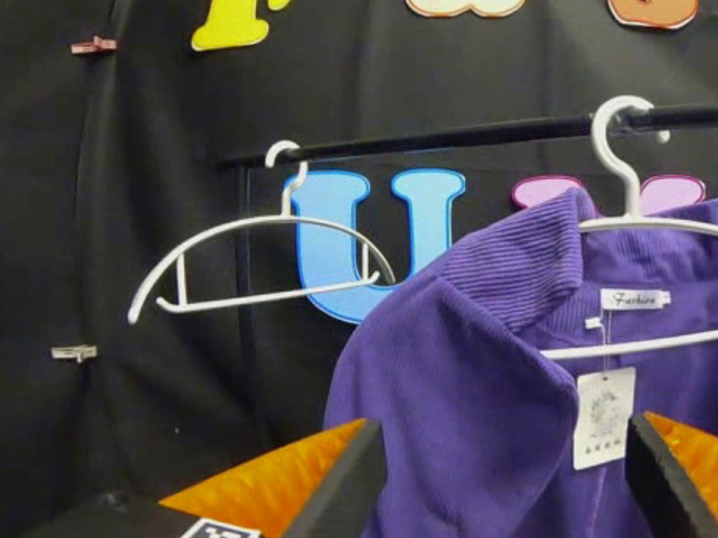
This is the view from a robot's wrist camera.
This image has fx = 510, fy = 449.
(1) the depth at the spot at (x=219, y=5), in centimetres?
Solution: 99.2 centimeters.
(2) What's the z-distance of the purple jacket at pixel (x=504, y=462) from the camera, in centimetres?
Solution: 31.9 centimeters.
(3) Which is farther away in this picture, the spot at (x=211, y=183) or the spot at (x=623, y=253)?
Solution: The spot at (x=211, y=183).
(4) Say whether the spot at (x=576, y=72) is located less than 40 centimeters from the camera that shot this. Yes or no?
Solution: No.
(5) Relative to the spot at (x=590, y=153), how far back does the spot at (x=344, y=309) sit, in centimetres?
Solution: 17.0 centimeters.
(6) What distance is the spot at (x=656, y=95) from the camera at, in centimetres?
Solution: 78.3 centimeters.
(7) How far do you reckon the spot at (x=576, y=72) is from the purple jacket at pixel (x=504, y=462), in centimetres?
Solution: 84.2 centimeters.
